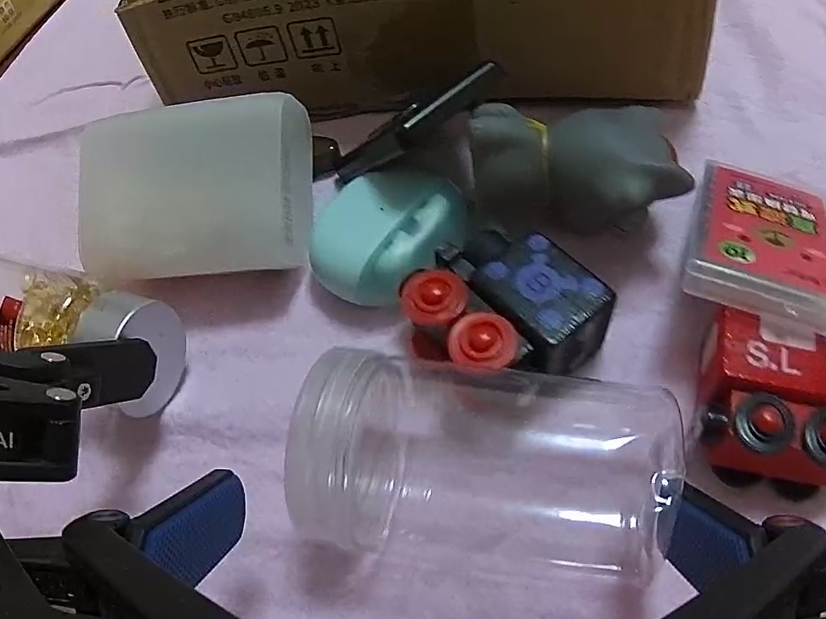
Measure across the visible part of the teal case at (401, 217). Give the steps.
Actual size: about 5.6 cm
Endpoints: (321, 285), (445, 181)
Size in the image = sqrt((445 - 321)^2 + (285 - 181)^2) = 162 px
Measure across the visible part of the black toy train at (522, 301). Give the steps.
Actual size: about 6.1 cm
Endpoints: (401, 296), (614, 306)
Size in the image = sqrt((614 - 401)^2 + (306 - 296)^2) = 213 px
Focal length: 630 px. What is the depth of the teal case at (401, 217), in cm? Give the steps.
Distance = focal length * actual size / size in the image = 630 * 5.6 / 162 = 21.8 cm
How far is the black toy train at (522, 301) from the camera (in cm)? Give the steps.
Distance = focal length * actual size / size in the image = 630 * 6.1 / 213 = 18.0 cm
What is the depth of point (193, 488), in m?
0.121
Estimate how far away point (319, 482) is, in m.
0.135
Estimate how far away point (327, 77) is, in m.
0.251
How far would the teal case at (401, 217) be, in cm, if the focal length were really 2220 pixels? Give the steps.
Distance = focal length * actual size / size in the image = 2220 * 5.6 / 162 = 76.7 cm
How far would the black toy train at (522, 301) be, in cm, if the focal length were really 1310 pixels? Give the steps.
Distance = focal length * actual size / size in the image = 1310 * 6.1 / 213 = 37.5 cm
